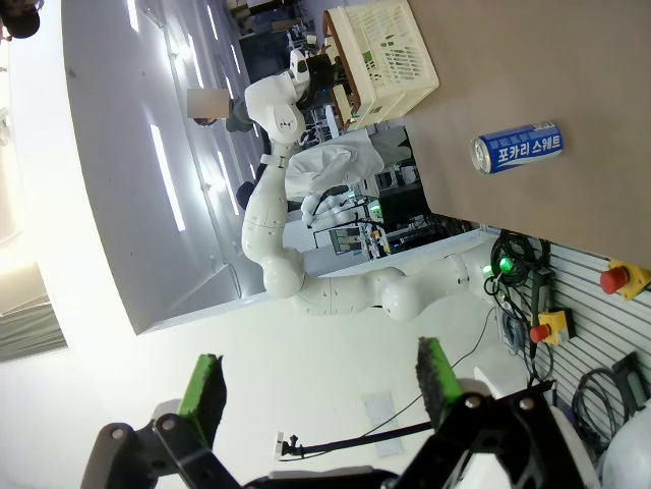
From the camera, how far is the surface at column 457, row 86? Approximately 0.68 m.
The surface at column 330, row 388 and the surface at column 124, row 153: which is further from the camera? The surface at column 124, row 153 is the farther one.
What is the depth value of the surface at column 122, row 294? The camera is 2.21 m from the surface at column 122, row 294.
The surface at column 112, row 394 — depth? That's 2.13 m.
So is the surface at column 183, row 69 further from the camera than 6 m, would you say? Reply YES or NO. NO
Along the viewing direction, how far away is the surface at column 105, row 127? Somewhere near 2.38 m.
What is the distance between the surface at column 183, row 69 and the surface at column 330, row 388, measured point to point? Just about 4.44 m.
